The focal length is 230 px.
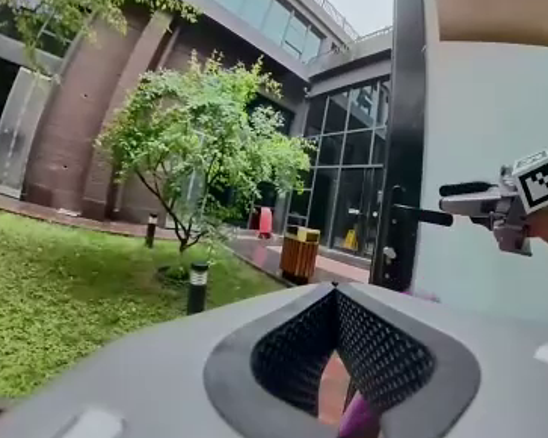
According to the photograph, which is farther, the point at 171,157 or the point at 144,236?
the point at 144,236

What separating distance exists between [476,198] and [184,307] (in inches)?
94.04

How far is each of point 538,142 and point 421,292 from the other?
0.415 m

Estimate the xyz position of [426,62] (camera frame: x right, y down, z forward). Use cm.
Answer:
(35.7, -37.6, 38.5)

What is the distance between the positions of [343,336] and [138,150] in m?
2.581

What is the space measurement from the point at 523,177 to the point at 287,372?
37.5 centimetres

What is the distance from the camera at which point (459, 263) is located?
0.364m

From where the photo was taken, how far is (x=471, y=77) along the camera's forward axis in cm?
32.7

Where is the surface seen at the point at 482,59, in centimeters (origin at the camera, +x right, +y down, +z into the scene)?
(47.5, -36.6, 30.5)

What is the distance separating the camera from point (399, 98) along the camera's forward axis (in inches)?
16.78

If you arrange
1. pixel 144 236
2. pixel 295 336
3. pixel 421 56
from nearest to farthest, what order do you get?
pixel 295 336, pixel 421 56, pixel 144 236

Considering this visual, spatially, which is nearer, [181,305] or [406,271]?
[406,271]

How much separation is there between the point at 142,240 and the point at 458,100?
4.304 meters

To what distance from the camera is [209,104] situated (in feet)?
7.353

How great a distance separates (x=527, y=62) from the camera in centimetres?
23.6

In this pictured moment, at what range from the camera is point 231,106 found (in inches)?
90.43

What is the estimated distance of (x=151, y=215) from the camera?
377.3 cm

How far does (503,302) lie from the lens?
12.20 inches

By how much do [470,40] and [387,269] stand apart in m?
0.605

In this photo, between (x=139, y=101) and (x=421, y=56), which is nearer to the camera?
(x=421, y=56)

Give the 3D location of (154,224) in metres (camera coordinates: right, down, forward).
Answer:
(-1.963, 0.128, 3.752)

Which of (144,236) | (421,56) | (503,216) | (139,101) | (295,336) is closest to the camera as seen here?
(295,336)

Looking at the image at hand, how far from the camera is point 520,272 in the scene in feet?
0.956
